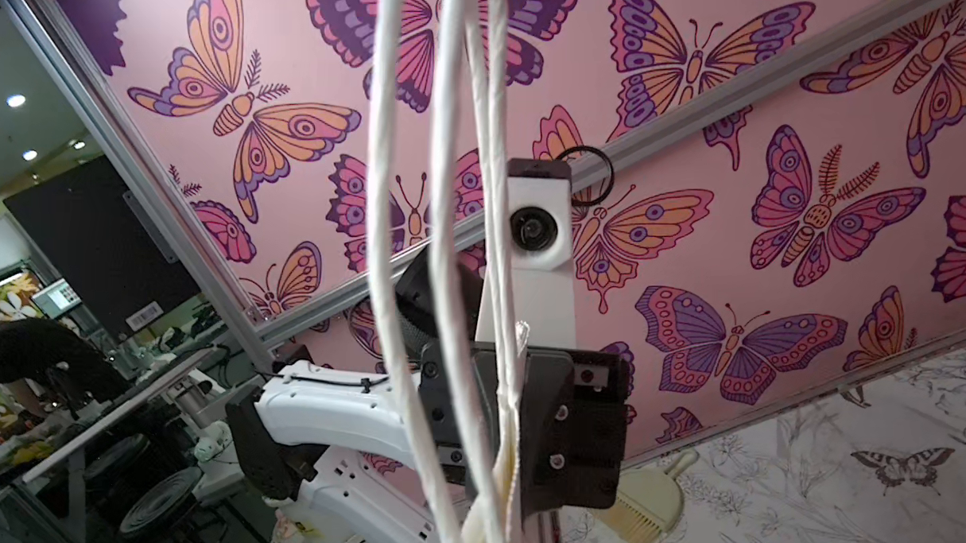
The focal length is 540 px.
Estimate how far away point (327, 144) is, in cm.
68.1
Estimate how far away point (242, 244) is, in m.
0.740
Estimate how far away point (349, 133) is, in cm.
67.6
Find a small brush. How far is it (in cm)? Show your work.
Pixel: (649, 499)
Edges: (619, 537), (684, 454)
Size in the image = √((684 − 619)² + (537 − 454)²) = 105 px
Actual size ≈ 14.4 cm
Depth = focal length × actual size ÷ size in the image = 540 × 14.4 ÷ 105 = 74.1 cm
